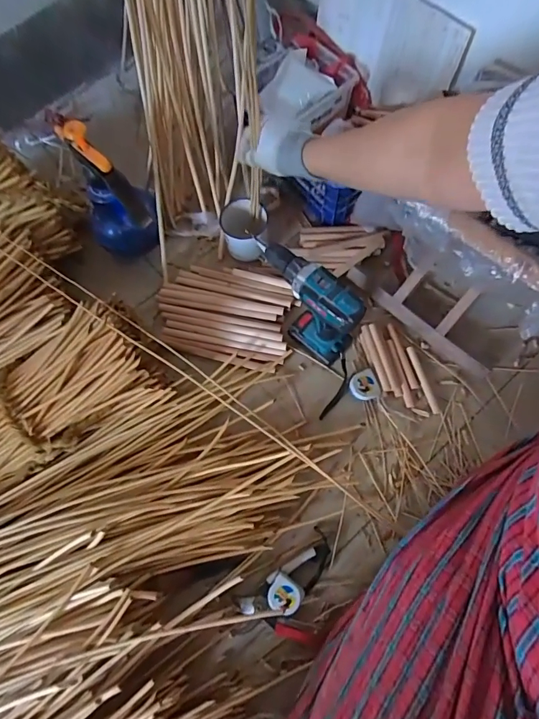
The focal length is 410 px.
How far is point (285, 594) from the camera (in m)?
0.64
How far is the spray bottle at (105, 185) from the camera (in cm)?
73.3
